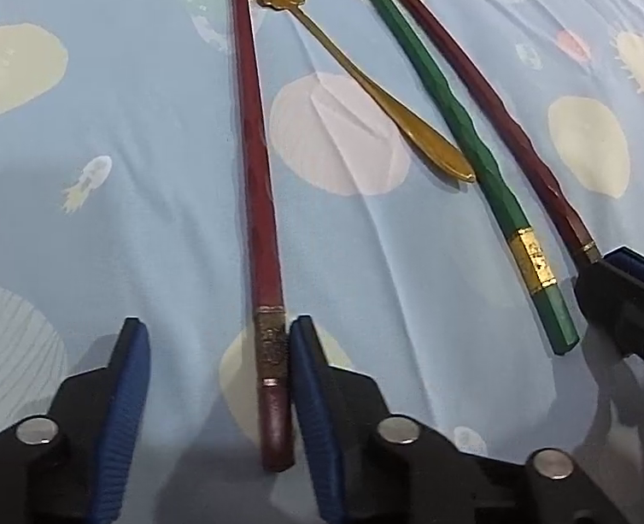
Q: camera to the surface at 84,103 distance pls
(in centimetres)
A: 14.5 centimetres, roughly.
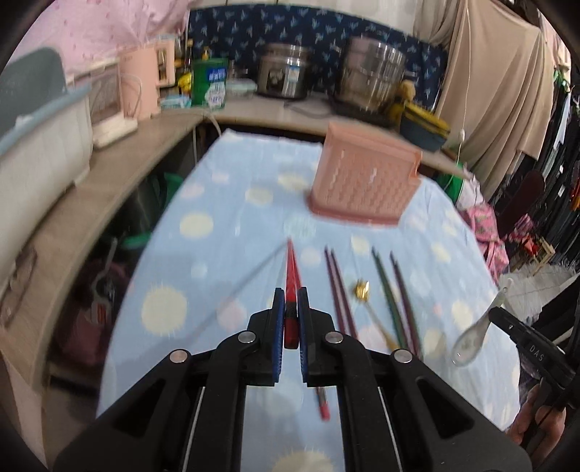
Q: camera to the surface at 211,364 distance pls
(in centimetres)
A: 5.8 centimetres, roughly.
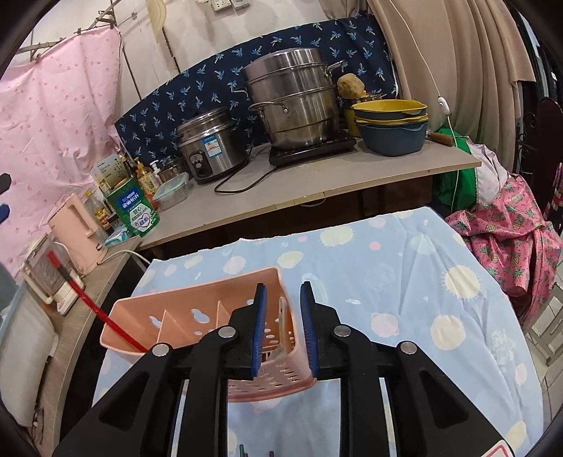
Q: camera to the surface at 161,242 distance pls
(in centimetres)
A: 56.6 centimetres, roughly.
